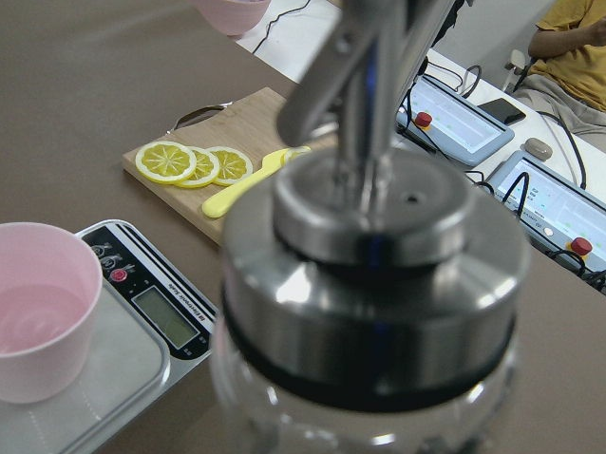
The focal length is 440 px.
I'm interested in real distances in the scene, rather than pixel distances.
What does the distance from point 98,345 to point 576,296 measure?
0.51 meters

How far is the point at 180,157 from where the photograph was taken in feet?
1.44

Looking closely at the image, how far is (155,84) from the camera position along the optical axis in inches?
21.71

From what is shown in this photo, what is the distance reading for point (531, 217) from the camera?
732mm

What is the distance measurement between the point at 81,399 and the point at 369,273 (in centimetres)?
21.1

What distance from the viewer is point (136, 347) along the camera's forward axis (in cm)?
29.5

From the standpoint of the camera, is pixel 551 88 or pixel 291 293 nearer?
pixel 291 293

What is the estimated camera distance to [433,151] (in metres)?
0.80

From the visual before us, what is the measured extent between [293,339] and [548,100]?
179.5 centimetres

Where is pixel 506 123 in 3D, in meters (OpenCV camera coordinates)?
(0.460, -0.233, 0.988)

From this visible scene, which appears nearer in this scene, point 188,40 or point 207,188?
point 207,188

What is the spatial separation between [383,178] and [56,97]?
45.7 cm

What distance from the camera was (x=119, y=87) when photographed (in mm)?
527

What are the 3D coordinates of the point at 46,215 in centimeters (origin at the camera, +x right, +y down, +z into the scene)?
(-22.4, -1.0, 38.3)

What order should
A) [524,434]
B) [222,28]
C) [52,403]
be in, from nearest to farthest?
[52,403] < [524,434] < [222,28]

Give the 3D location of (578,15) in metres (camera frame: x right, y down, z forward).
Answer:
(1.025, -0.785, 1.615)

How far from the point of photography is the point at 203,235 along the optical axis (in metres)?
0.42

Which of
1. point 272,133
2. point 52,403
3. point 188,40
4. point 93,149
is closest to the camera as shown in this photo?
point 52,403

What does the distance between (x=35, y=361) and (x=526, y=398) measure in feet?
1.30

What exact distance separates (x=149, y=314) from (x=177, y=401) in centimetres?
6.5

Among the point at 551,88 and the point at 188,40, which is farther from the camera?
the point at 551,88

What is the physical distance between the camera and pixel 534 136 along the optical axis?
1.01 metres

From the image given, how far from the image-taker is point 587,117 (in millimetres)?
1592
